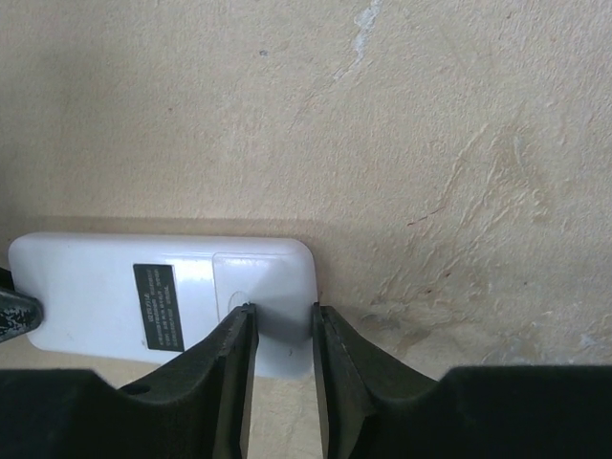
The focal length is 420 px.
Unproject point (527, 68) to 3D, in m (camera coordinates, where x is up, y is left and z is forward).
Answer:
(0.049, -0.068, 0.130)

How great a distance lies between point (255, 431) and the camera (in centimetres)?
18.6

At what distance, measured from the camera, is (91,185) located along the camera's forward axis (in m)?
0.17

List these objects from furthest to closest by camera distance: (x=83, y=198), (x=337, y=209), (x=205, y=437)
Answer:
1. (x=83, y=198)
2. (x=337, y=209)
3. (x=205, y=437)

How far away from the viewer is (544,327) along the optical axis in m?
0.15

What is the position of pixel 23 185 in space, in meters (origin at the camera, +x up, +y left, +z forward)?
(0.020, 0.128, 0.182)

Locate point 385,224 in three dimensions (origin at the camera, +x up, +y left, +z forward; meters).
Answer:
(0.002, -0.028, 0.150)

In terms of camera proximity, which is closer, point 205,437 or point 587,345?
point 205,437

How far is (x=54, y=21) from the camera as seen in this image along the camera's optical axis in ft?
0.52

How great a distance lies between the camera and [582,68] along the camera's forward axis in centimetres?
12.7

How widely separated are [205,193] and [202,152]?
0.02 m

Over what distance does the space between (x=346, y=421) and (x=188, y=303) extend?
0.10 m

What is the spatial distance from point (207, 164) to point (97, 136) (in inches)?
1.98

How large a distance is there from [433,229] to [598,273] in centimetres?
5.4

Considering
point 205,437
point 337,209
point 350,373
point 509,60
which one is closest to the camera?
point 205,437

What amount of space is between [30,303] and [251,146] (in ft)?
0.38

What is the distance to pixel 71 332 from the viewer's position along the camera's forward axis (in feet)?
0.56

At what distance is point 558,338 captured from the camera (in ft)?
0.48

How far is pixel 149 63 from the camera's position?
15.5 centimetres

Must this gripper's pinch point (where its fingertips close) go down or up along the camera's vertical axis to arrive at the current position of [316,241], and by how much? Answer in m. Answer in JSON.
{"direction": "up", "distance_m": 0.024}

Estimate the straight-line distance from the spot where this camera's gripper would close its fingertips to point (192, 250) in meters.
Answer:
0.04

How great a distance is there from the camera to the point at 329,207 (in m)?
0.15

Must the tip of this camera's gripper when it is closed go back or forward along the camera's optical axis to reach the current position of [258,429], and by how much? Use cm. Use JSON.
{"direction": "forward", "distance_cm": 3.8}

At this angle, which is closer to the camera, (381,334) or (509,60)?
(509,60)

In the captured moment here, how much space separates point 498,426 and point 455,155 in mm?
121

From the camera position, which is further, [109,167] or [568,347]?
[109,167]

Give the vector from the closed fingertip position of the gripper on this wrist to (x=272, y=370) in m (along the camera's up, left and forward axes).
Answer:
(-0.025, 0.005, 0.009)
